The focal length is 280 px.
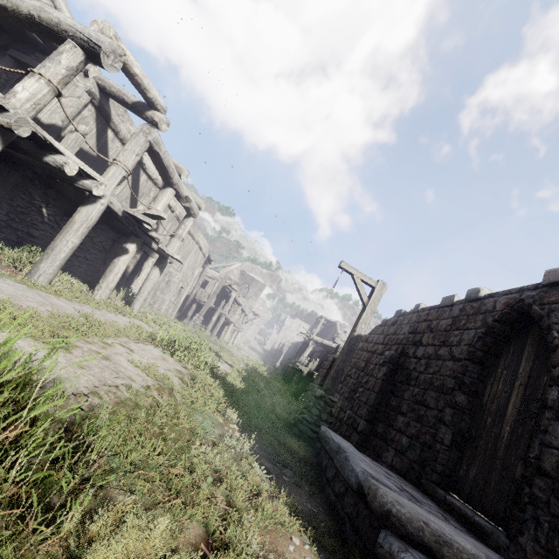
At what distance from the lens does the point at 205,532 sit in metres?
2.24

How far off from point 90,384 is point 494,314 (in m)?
7.64

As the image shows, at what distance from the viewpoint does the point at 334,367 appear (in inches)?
301

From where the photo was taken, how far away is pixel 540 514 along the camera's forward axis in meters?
3.77

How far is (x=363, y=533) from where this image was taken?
318cm

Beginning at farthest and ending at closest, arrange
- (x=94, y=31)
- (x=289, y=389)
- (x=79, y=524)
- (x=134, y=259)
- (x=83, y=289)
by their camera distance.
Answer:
(x=289, y=389) → (x=134, y=259) → (x=83, y=289) → (x=94, y=31) → (x=79, y=524)

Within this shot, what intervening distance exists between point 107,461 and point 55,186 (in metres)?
8.26

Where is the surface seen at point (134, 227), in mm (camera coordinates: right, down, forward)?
(-4348, -1563, 8406)

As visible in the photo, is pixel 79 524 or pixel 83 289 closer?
pixel 79 524

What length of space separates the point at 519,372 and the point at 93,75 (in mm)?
12642

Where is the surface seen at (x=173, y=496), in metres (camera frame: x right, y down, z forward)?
(-0.86, 1.75, 2.26)

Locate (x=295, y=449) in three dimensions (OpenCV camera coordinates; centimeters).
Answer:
(32, 333, 548)

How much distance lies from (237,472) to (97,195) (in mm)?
6371

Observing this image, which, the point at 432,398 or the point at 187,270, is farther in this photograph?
the point at 187,270

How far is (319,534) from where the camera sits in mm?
3055

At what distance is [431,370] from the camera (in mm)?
7348

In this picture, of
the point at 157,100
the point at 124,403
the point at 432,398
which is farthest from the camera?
the point at 157,100

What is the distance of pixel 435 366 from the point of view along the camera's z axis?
731 centimetres

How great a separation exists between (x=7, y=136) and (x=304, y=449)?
7.68 m

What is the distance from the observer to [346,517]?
3.61 meters

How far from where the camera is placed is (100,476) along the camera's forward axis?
6.98 ft

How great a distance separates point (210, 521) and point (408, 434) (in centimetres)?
623

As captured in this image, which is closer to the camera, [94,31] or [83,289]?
[94,31]
